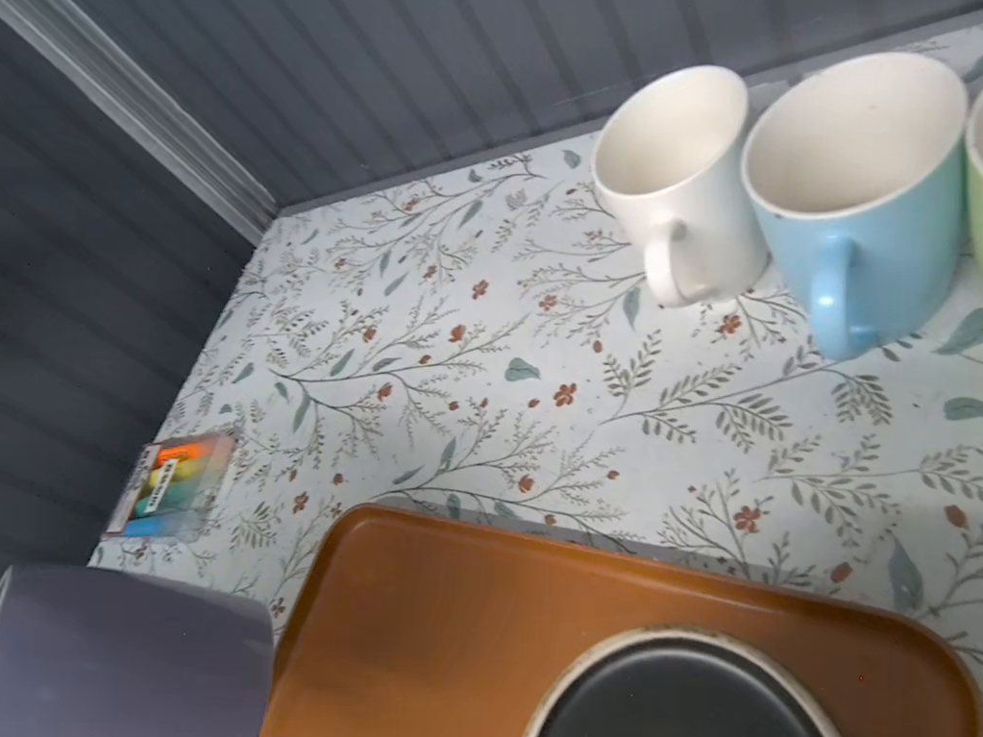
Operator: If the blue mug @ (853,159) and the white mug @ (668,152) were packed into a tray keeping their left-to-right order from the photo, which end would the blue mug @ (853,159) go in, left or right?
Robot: Right
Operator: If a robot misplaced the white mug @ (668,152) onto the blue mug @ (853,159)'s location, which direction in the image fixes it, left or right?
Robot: Left
